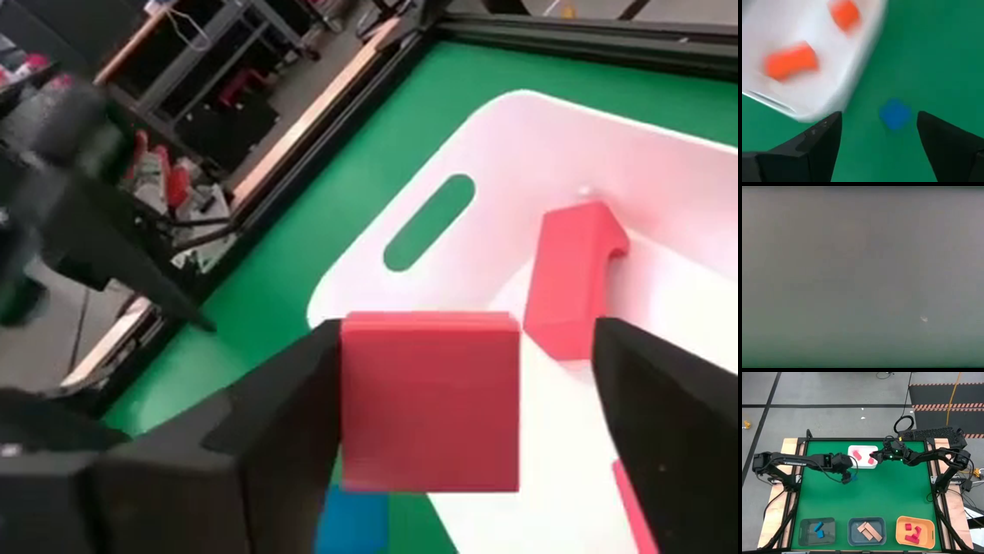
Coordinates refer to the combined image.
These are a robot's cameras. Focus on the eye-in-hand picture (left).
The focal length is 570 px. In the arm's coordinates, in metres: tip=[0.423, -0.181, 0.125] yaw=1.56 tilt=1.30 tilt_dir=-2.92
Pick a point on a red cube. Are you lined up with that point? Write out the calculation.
Red cube: at (429, 401)
Spot straight below the gripper: (699, 535)
Gap right in the picture ≈ -0.003 m
Gap up in the picture ≈ -0.016 m (measured in the arm's xy plane; from this camera angle, the point appears above the landing spot)
Picture right, in the arm's axes = (cos(yaw), sin(yaw)) = (cos(1.56), sin(1.56)) = (0.011, 1.000)
Picture up, in the arm's axes = (-sin(yaw), cos(yaw)) = (-1.000, 0.011)
Move = gap right * picture right + gap up * picture up = -0.003 * (0.011, 1.000) + (-0.016) * (-1.000, 0.011) = (0.016, -0.003) m
New position = tip + move = (0.423, -0.181) + (0.016, -0.003) = (0.439, -0.184) m
Length of the move = sqrt(0.016^2 + (-0.003)^2) = 0.016 m
Lined up (within 0.02 m)? 0.016 < 0.02, so yes
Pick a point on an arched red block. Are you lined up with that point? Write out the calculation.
Arched red block: at (571, 281)
Spot straight below the gripper: (699, 535)
Gap right in the picture ≈ -0.004 m
Gap up in the picture ≈ 0.085 m
Picture right, in the arm's axes = (cos(yaw), sin(yaw)) = (cos(1.56), sin(1.56)) = (0.011, 1.000)
Picture up, in the arm's axes = (-sin(yaw), cos(yaw)) = (-1.000, 0.011)
Move = gap right * picture right + gap up * picture up = -0.004 * (0.011, 1.000) + 0.085 * (-1.000, 0.011) = (-0.085, -0.003) m
New position = tip + move = (0.423, -0.181) + (-0.085, -0.003) = (0.338, -0.184) m
Length of the move = sqrt((-0.085)^2 + (-0.003)^2) = 0.085 m
Lined up (within 0.02 m)? 0.085 >= 0.02, so no
